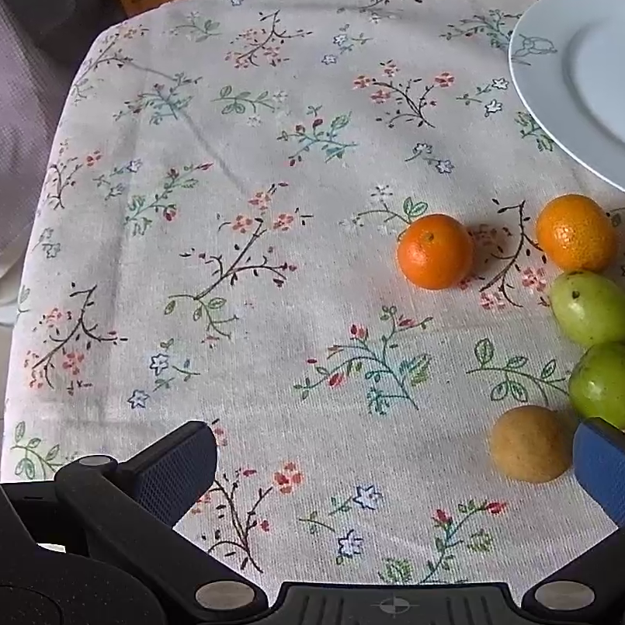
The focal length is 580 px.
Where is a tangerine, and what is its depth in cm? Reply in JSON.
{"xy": [435, 246], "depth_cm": 22.0}
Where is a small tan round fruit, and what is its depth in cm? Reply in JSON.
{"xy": [531, 442], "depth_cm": 17.7}
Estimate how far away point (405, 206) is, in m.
0.258
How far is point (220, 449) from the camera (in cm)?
20.6
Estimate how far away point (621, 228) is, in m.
0.243
